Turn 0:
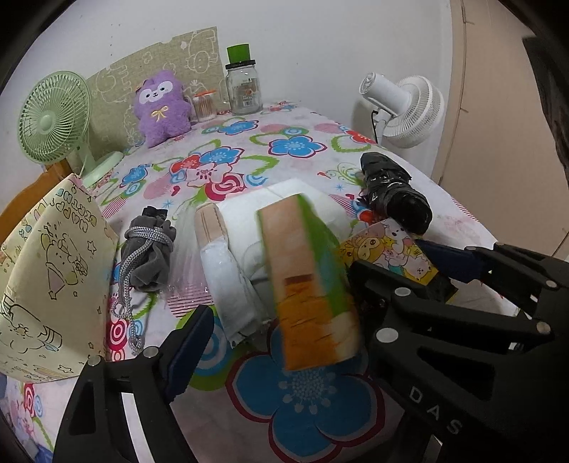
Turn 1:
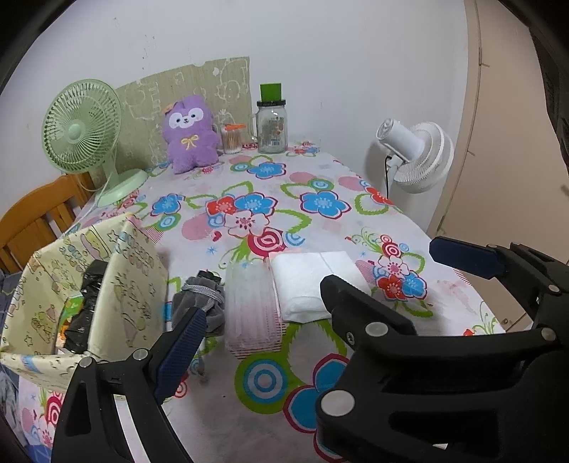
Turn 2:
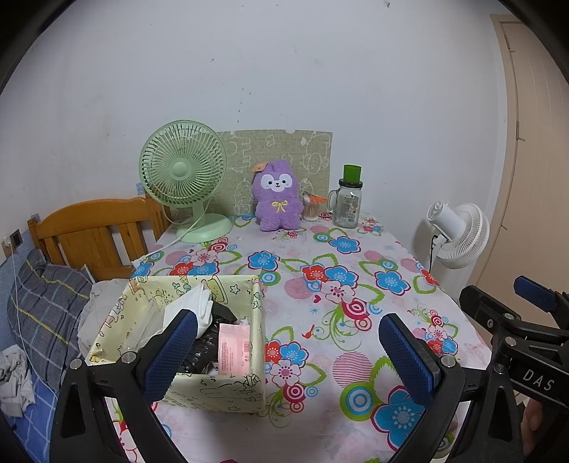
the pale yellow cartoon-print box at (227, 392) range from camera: 163 mm.
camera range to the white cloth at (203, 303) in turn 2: 249 mm.
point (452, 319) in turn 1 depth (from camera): 184 mm.
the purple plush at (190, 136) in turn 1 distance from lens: 438 mm.
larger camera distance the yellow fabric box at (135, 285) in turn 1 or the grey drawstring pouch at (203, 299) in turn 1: The grey drawstring pouch.
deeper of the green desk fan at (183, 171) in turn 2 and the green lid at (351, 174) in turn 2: The green lid.
